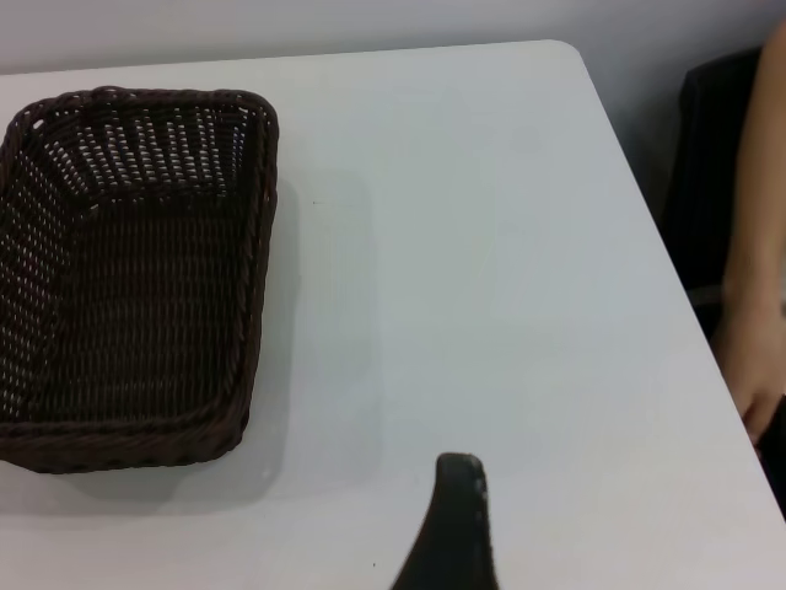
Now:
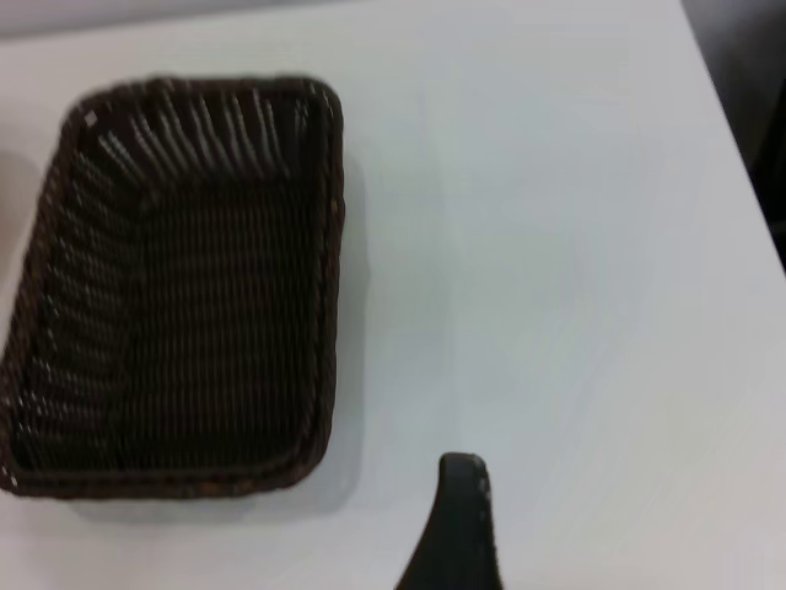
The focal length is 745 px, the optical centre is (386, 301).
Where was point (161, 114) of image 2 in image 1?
[106, 125]
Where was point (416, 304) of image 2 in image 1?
[345, 303]
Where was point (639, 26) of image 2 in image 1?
[552, 81]
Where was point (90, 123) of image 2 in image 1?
[37, 128]
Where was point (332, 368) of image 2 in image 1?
[257, 338]
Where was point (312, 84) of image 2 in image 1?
[250, 99]
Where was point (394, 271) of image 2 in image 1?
[325, 274]
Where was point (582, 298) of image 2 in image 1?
[502, 300]
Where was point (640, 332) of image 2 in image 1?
[555, 330]
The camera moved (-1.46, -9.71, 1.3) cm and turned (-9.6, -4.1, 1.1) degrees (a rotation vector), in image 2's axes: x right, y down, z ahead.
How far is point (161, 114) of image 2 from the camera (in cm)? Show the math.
Match in image 1: (106, 125)
Lens distortion: small
With the camera's turn undone = (106, 125) rotated by (9.6, 4.1, -1.1) degrees = (147, -2)
Parallax in y = -2 - 114 = -116 px
Pixels from centre = -2 - 301 = -303 px
Depth = (focal length * move down - pixels from centre * move ahead) / parallax = (745 * (-9.71) - (-303) * 1.3) / (-116) = (-7233.95 - (-393.9)) / (-116) = -6840.05 / (-116) = 59.0 cm
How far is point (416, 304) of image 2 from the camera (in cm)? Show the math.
Match in image 1: (345, 303)
Lens distortion: small
With the camera's turn undone = (345, 303) rotated by (9.6, 4.1, -1.1) degrees = (397, 177)
Parallax in y = 177 - 304 = -127 px
Pixels from centre = 177 - 301 = -124 px
Depth = (focal length * move down - pixels from centre * move ahead) / parallax = (745 * (-9.71) - (-124) * 1.3) / (-127) = (-7233.95 - (-161.2)) / (-127) = -7072.75 / (-127) = 55.7 cm
